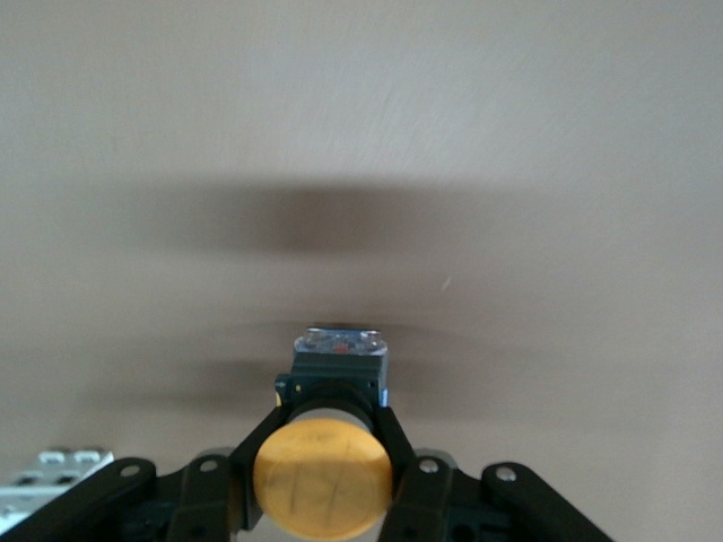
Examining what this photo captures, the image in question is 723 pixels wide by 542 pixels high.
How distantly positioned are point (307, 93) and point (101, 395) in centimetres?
17.0

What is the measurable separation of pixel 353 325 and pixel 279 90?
106mm

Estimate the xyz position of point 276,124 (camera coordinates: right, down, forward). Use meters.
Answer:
(-0.037, -0.062, 0.181)

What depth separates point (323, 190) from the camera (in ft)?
0.61

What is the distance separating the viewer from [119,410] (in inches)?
8.23

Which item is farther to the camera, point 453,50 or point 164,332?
point 164,332

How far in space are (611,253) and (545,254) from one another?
3.0 cm

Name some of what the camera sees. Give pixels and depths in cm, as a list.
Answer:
- yellow button [324,477]: 11.0 cm

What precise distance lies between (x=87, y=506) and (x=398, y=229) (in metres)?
0.14

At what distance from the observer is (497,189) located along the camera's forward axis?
18.8 cm

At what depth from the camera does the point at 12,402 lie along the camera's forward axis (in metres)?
0.21

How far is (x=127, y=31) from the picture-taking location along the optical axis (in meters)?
0.17

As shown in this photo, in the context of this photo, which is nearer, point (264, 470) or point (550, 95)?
point (264, 470)

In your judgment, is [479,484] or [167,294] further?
[167,294]

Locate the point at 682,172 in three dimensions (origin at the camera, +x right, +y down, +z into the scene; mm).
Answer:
(137, -43, 186)

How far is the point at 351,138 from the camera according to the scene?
183 mm

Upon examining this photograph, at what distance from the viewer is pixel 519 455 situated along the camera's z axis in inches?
8.51

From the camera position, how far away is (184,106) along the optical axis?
17.9 centimetres
